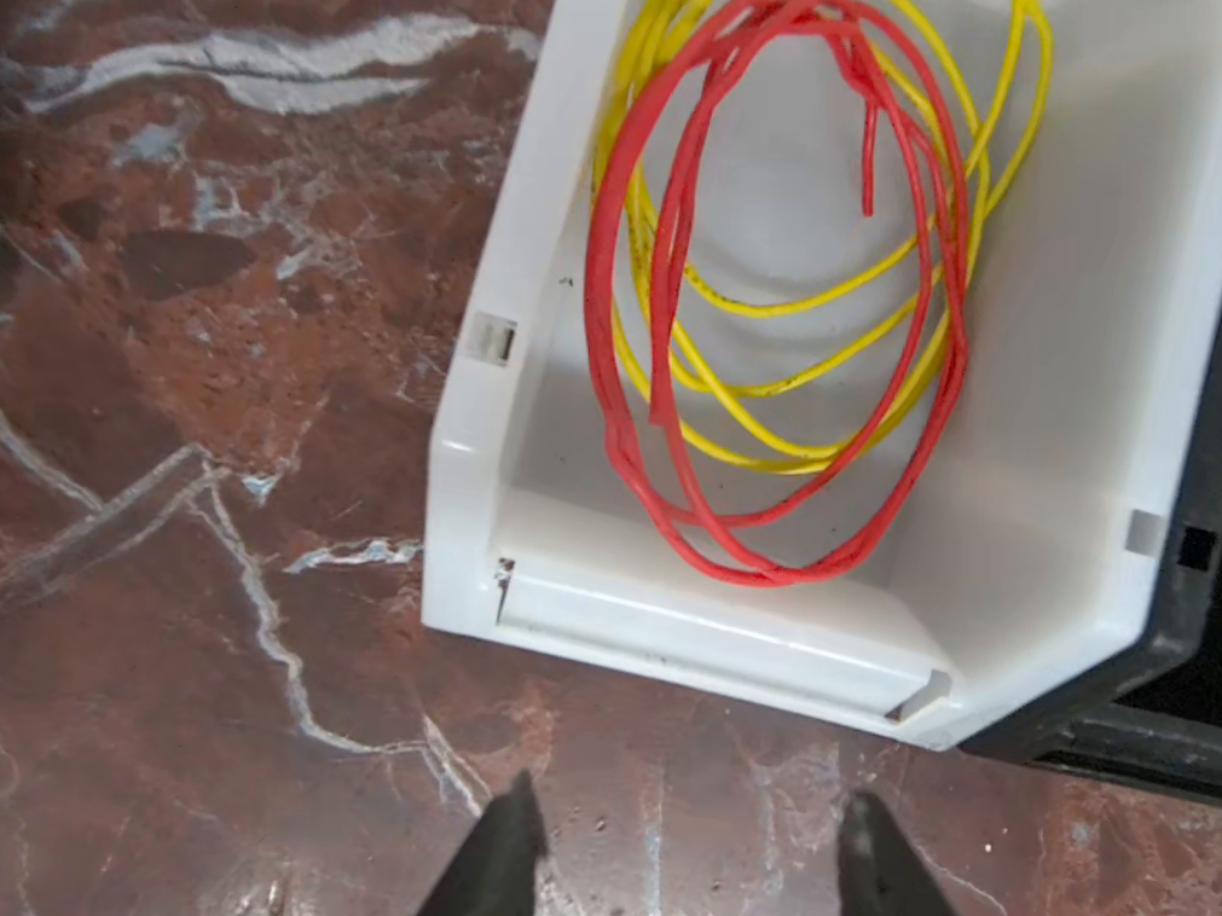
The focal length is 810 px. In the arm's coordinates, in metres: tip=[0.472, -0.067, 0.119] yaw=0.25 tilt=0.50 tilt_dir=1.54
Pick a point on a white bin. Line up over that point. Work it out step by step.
White bin: pixel (523, 158)
Where the gripper would land: (623, 648)
Offset right in the image ≈ -0.018 m
Offset up in the image ≈ 0.082 m
Image right, in the arm's axes = (cos(yaw), sin(yaw)) = (cos(0.25), sin(0.25)) = (0.969, 0.247)
Image up, in the arm's axes = (-sin(yaw), cos(yaw)) = (-0.247, 0.969)
Move = offset right × image right + offset up × image up = -0.018 × (0.969, 0.247) + 0.082 × (-0.247, 0.969) = (-0.038, 0.075) m
Target = tip + move = (0.472, -0.067) + (-0.038, 0.075) = (0.434, 0.008) m
Distance to move = √((-0.038)² + 0.075²) = 0.084 m
Lined up to begin with (within 0.02 m)? 0.084 ≥ 0.02, so no
